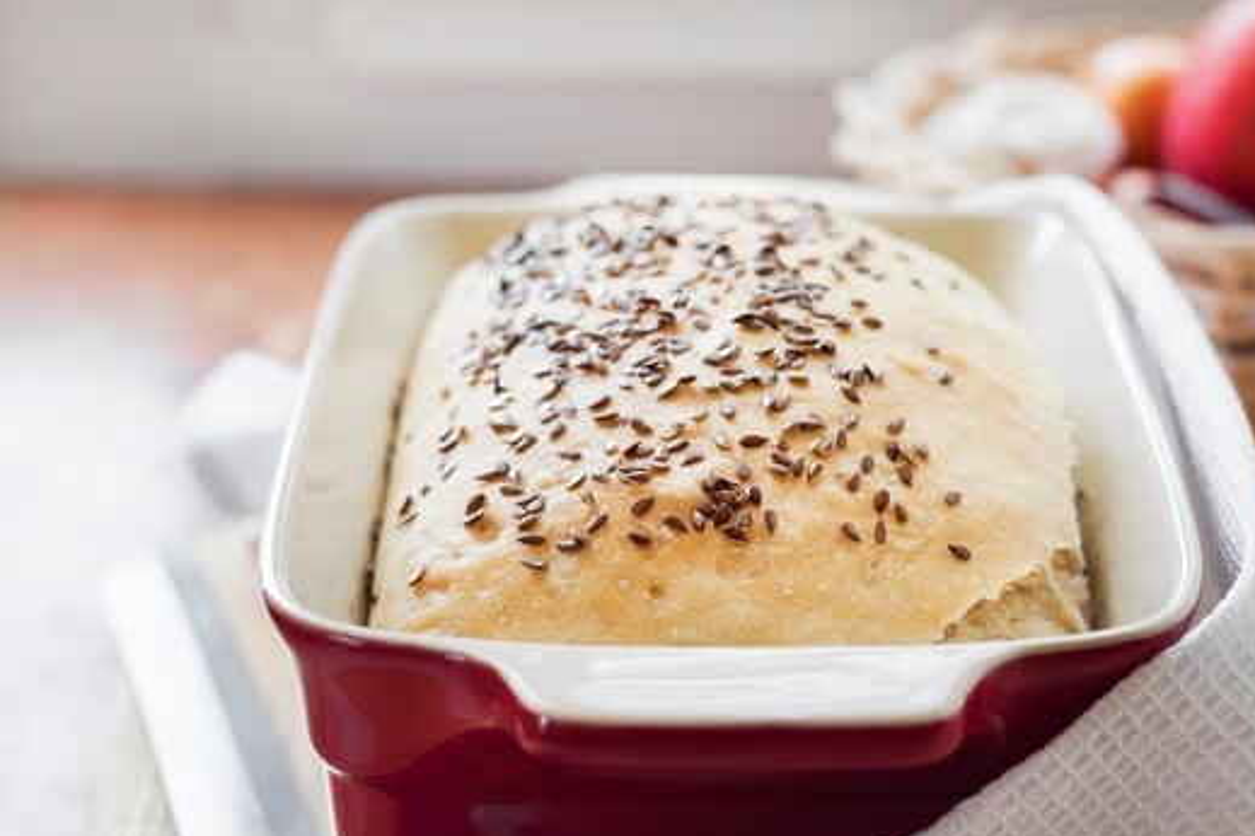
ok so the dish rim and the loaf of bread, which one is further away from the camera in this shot loaf of bread
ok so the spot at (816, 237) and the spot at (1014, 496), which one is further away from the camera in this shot spot at (816, 237)
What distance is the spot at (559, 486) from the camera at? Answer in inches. 19.1
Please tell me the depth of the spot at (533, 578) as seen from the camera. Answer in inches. 18.4
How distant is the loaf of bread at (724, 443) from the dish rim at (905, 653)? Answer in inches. 3.0
